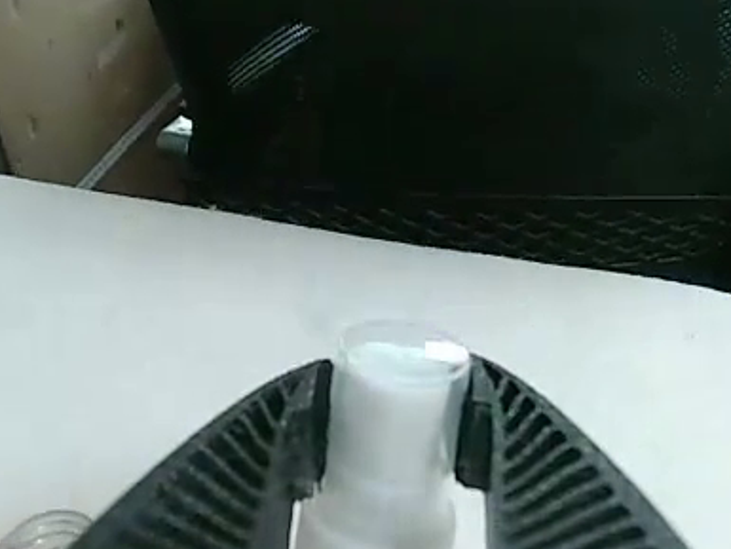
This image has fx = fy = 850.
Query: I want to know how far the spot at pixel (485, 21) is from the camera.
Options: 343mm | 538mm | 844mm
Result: 538mm
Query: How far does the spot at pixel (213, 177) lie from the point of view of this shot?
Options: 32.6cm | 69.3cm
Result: 69.3cm
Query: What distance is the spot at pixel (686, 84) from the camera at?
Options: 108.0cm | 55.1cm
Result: 55.1cm
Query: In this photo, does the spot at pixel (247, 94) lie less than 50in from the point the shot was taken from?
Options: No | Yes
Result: Yes
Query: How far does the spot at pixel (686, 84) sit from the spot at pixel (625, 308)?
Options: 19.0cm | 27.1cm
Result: 19.0cm
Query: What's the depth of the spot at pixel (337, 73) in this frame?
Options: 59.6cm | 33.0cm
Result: 59.6cm
